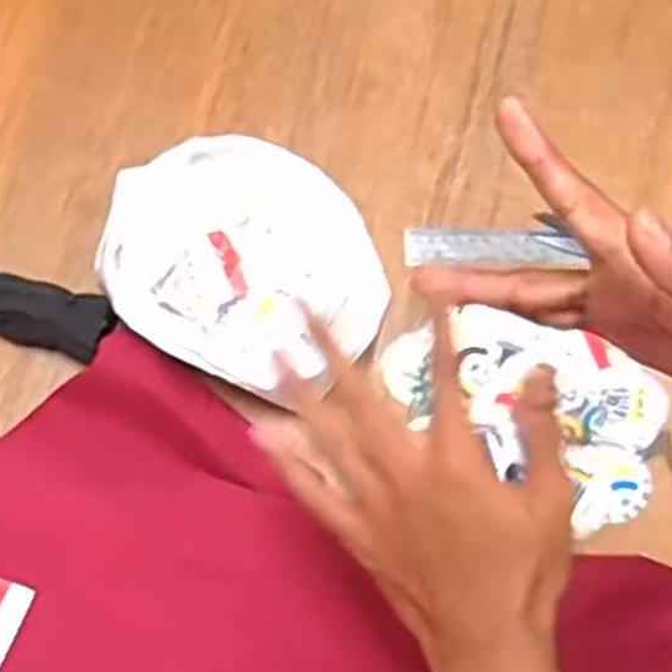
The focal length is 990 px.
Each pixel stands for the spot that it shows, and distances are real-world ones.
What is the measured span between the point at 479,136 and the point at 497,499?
15.36 inches

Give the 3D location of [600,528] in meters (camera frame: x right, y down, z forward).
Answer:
(0.183, 0.134, 0.678)

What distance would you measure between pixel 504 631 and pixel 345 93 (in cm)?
47.1

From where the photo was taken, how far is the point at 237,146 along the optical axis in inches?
27.83

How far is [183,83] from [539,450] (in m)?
0.452

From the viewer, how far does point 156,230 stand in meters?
0.708

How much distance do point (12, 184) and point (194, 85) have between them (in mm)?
153

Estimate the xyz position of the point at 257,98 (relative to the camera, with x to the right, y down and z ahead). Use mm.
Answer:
(-59, -175, 767)

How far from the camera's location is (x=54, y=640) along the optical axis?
0.543 meters

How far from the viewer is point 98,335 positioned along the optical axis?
678mm

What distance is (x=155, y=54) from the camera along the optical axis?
76.8 cm

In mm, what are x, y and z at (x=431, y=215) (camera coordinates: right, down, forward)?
(70, -86, 747)

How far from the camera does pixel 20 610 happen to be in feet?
1.775

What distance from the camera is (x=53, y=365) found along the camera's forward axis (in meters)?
0.696

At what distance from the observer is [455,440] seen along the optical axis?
0.440m

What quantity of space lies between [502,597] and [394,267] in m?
0.337

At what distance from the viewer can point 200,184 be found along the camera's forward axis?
0.725m
